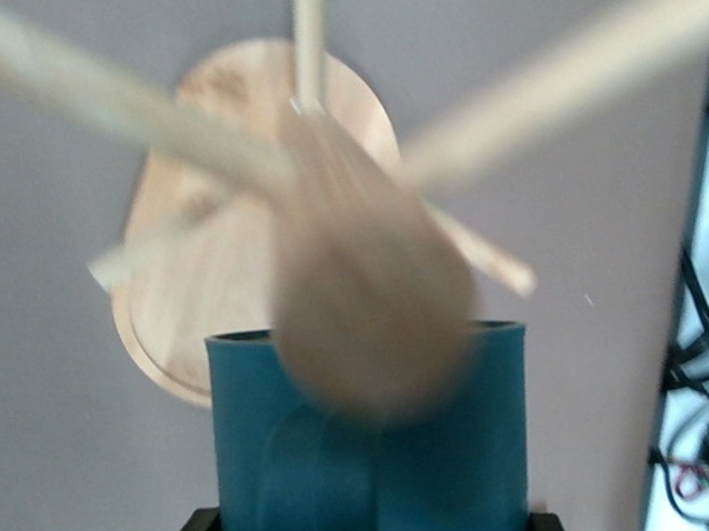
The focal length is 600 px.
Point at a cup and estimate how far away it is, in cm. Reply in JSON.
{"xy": [369, 508], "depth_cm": 9.8}
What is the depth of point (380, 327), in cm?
6.6
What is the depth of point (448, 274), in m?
0.07
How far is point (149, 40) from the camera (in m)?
0.30
